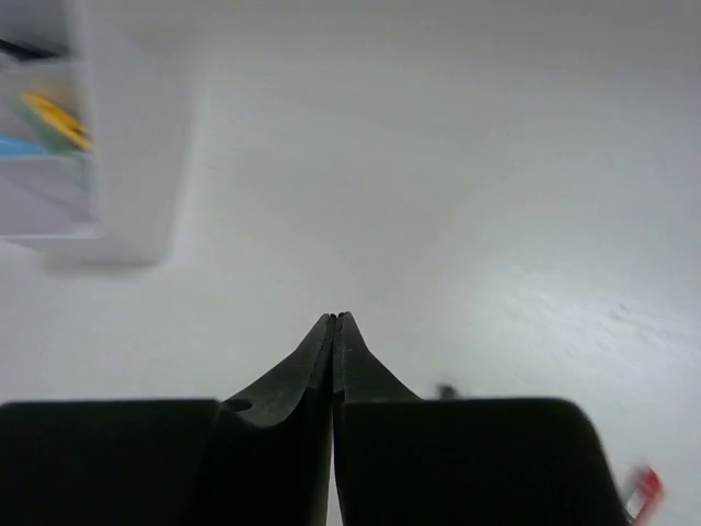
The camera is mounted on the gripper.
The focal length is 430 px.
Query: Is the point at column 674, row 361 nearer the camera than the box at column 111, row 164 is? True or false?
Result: true
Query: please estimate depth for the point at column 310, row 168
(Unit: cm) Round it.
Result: about 33 cm
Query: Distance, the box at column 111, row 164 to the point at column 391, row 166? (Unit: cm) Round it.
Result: about 19 cm
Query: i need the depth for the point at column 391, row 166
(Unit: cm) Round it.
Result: about 32 cm
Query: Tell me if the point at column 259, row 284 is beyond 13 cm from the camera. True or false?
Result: true
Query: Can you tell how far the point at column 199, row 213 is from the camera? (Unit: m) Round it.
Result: about 0.34 m
